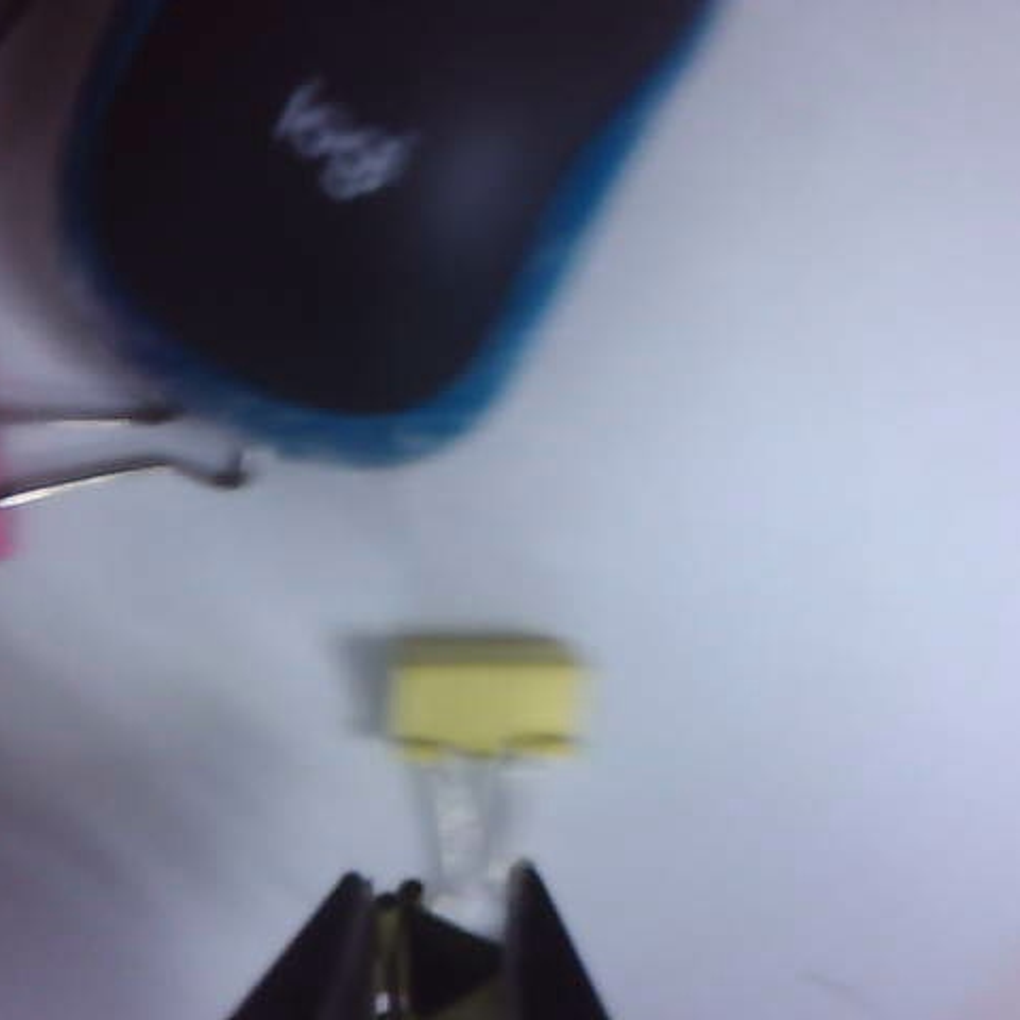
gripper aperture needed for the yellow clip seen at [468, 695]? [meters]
Close to 0.016 meters.

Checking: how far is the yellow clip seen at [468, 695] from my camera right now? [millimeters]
The depth is 130 millimeters.

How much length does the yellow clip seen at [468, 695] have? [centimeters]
Approximately 2.6 centimeters.

